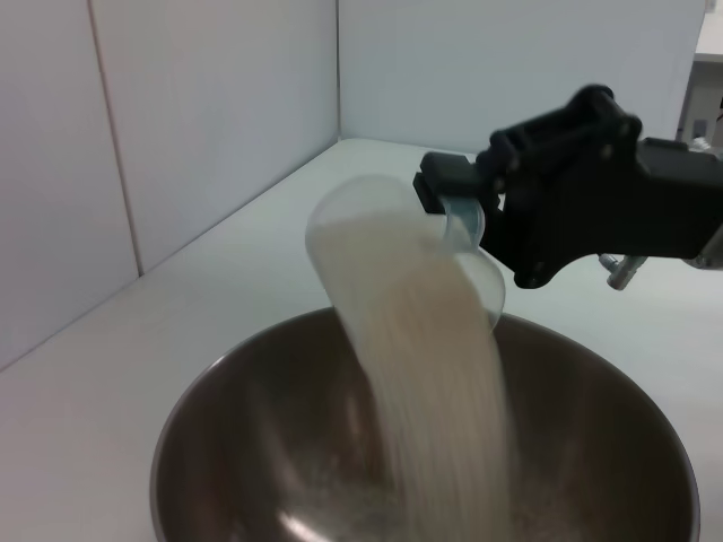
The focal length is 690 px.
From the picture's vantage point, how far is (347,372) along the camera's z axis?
39.3cm

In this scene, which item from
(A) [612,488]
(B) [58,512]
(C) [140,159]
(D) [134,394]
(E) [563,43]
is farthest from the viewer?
(E) [563,43]

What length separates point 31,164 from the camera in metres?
0.464

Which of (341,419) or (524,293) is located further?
(524,293)

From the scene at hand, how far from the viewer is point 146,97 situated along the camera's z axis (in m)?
0.547

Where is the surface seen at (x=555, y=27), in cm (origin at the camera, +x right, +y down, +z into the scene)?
(21.2, -25.9, 73.0)

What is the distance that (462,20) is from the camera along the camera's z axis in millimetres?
765

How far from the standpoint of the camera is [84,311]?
541mm

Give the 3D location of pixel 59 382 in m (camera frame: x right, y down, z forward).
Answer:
(-0.200, 0.074, 0.473)

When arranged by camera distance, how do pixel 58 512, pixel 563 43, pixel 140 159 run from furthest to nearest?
pixel 563 43, pixel 140 159, pixel 58 512

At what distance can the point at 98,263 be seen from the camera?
21.38 inches

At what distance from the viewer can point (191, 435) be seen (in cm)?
31.6

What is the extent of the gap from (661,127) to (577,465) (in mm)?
510

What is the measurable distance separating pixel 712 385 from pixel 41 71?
1.595ft

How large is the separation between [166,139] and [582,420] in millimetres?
403

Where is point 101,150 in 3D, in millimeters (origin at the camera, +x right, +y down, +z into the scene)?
(-188, -92, 517)

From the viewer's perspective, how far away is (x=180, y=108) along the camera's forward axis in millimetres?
588

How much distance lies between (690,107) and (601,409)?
1.406 meters

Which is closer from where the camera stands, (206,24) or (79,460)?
(79,460)

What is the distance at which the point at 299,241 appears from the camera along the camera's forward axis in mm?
646

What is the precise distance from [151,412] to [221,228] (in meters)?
0.261

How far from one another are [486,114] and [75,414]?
1.849 ft
